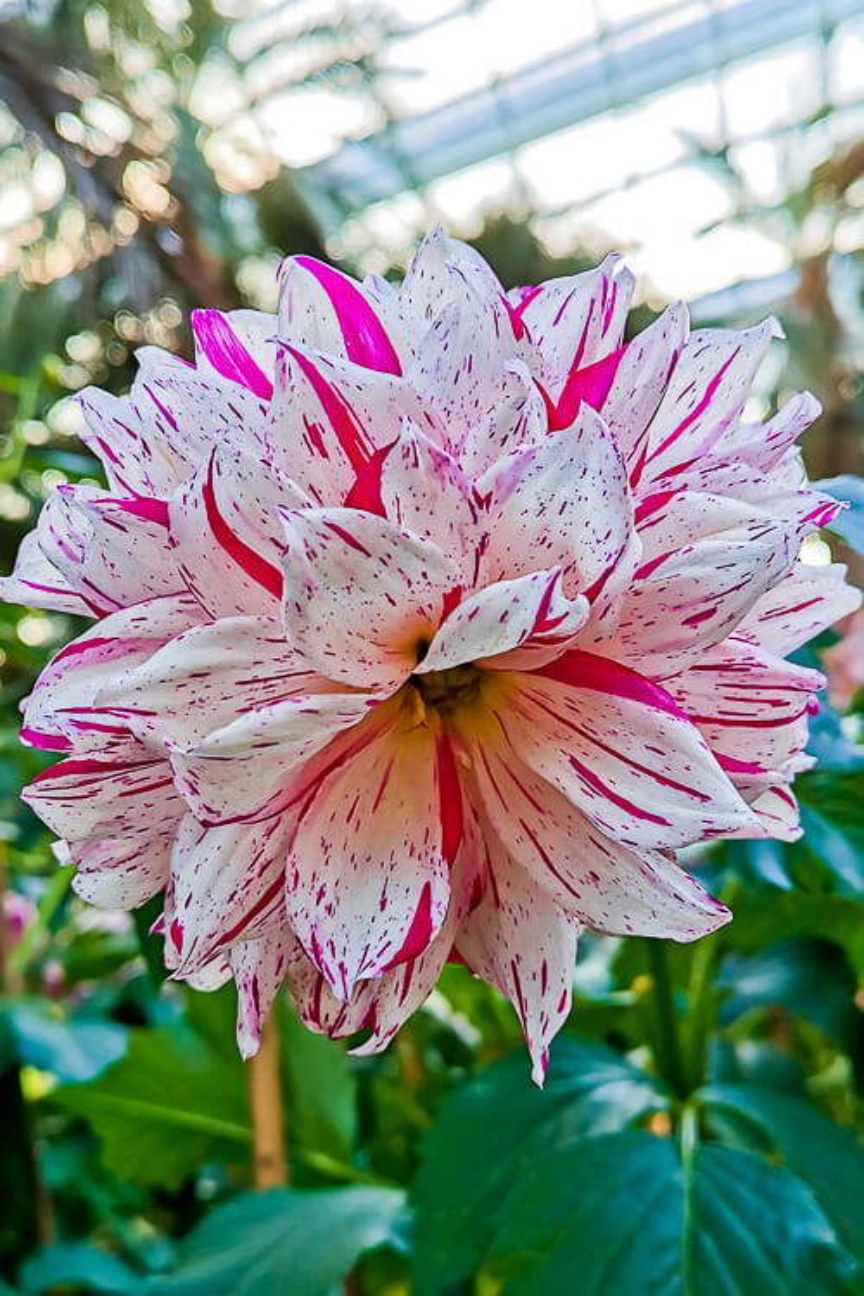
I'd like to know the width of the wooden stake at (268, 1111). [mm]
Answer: 11mm
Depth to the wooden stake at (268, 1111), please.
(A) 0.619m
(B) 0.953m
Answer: A
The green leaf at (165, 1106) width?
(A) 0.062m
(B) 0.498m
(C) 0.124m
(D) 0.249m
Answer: A
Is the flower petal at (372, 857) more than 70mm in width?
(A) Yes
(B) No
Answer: B
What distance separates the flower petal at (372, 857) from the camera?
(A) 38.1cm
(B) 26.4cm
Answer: A
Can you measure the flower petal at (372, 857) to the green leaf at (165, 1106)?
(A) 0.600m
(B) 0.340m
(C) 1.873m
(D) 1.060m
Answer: B
